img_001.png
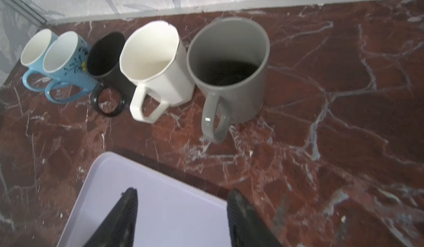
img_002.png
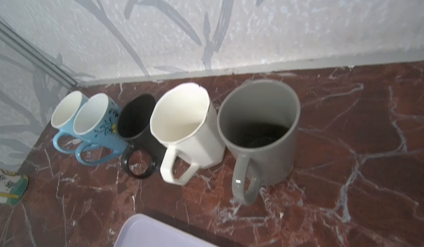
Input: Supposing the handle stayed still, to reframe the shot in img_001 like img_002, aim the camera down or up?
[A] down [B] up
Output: B
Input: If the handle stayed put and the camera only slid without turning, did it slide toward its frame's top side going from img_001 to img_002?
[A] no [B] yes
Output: B
